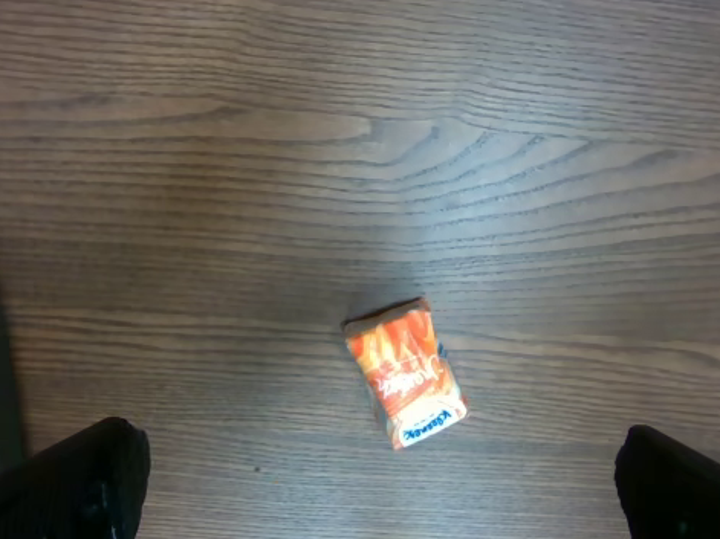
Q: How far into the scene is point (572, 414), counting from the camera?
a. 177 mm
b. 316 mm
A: b
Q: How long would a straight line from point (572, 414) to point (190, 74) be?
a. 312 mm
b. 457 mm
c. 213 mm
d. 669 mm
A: a
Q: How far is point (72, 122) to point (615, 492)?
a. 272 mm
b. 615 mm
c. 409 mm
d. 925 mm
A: c
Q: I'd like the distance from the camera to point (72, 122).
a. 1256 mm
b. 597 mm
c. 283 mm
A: c
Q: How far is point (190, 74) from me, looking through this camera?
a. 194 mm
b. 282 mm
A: b
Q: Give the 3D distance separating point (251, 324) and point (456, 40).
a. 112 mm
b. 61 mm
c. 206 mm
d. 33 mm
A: c
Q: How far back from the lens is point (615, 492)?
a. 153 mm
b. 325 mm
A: b
